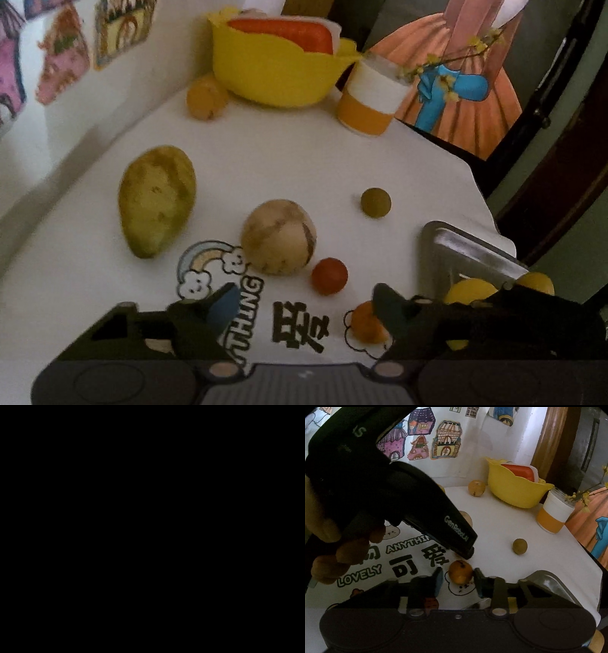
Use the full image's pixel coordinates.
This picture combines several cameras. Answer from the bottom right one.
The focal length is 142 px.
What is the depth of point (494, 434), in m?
0.34
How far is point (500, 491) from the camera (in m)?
0.35
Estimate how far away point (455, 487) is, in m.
0.39
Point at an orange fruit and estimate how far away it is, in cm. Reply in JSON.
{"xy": [460, 571], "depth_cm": 14.7}
